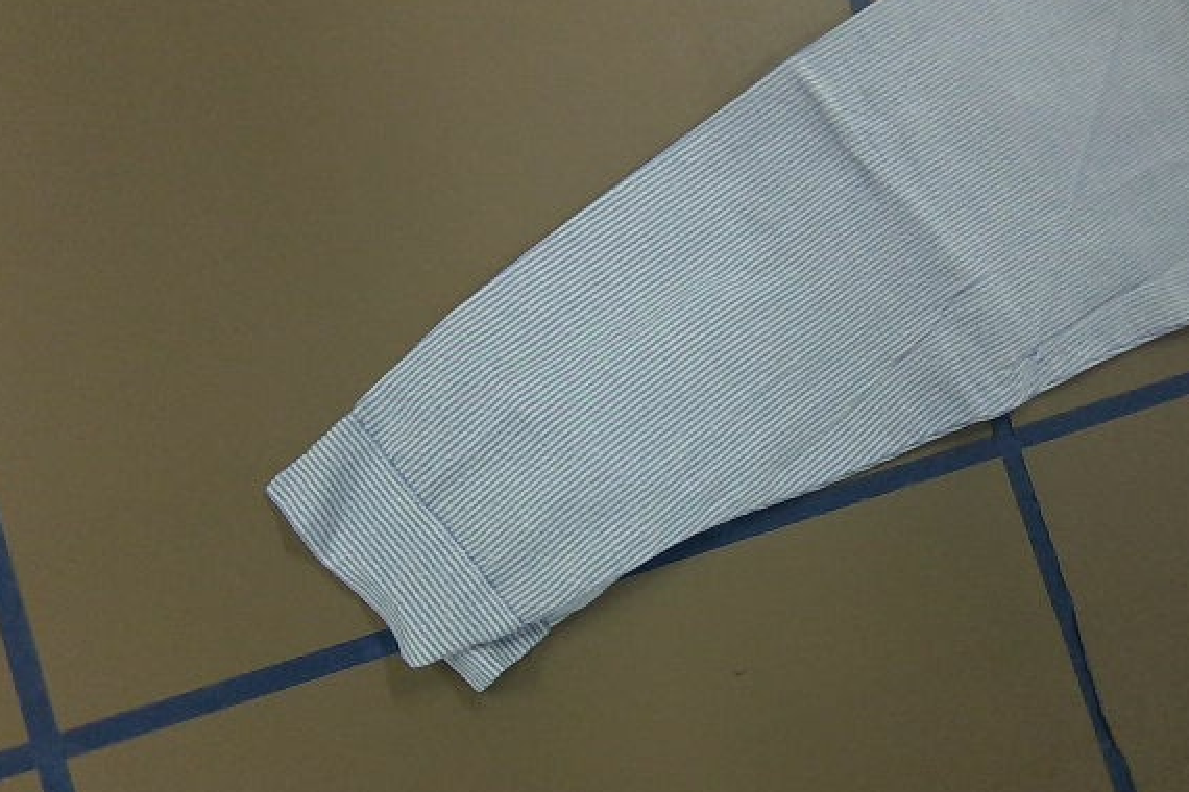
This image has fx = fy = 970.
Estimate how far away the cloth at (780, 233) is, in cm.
41.5
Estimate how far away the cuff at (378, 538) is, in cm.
37.2
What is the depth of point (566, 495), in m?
0.38
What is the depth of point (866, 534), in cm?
40.8
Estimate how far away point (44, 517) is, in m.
0.36
